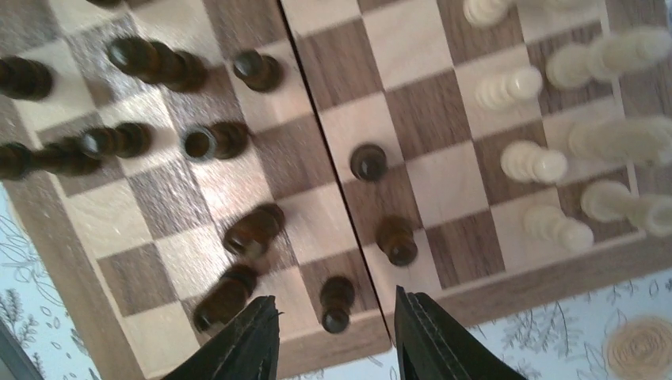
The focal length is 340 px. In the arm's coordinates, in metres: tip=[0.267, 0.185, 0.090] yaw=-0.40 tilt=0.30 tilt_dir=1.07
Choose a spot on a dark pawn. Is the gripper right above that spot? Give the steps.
Dark pawn: pixel (337, 294)
Going straight down, the gripper lands at: (342, 250)
Error right in the picture ≈ -0.003 m
Error up in the picture ≈ -0.016 m
Picture right, in the arm's axes = (cos(yaw), sin(yaw)) = (cos(-0.40), sin(-0.40)) = (0.921, -0.389)
Picture up, in the arm's axes = (-sin(yaw), cos(yaw)) = (0.389, 0.921)
Move = error right × picture right + error up × picture up = -0.003 × (0.921, -0.389) + (-0.016) × (0.389, 0.921) = (-0.009, -0.014) m
New position = tip + move = (0.267, 0.185) + (-0.009, -0.014) = (0.258, 0.171) m
Distance to move = √((-0.009)² + (-0.014)²) = 0.017 m
Lined up (within 0.02 m)? 0.017 < 0.02, so yes
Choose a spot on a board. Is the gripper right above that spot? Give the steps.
Board: pixel (127, 225)
Going straight down, the gripper lands at: (342, 250)
Error right in the picture ≈ -0.097 m
Error up in the picture ≈ 0.012 m
Picture right, in the arm's axes = (cos(yaw), sin(yaw)) = (cos(-0.40), sin(-0.40)) = (0.921, -0.389)
Picture up, in the arm's axes = (-sin(yaw), cos(yaw)) = (0.389, 0.921)
Move = error right × picture right + error up × picture up = -0.097 × (0.921, -0.389) + 0.012 × (0.389, 0.921) = (-0.085, 0.049) m
New position = tip + move = (0.267, 0.185) + (-0.085, 0.049) = (0.182, 0.234) m
Distance to move = √((-0.085)² + 0.049²) = 0.098 m
Lined up (within 0.02 m)? 0.098 ≥ 0.02, so no
